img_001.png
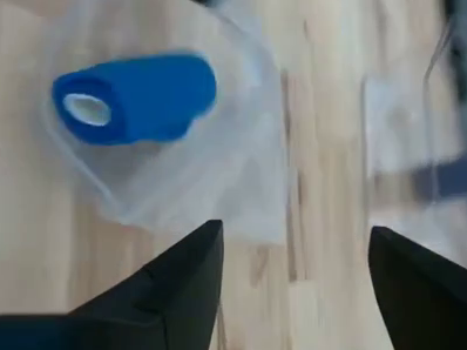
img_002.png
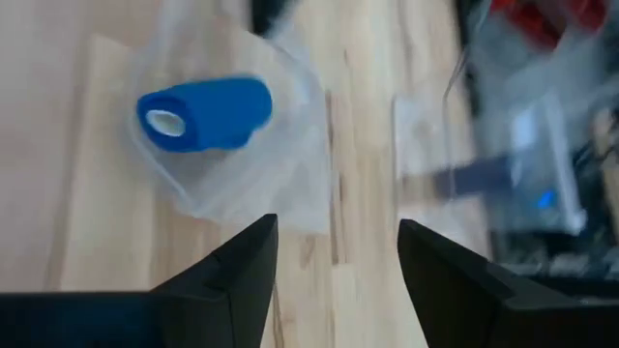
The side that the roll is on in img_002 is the left.
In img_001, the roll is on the left.
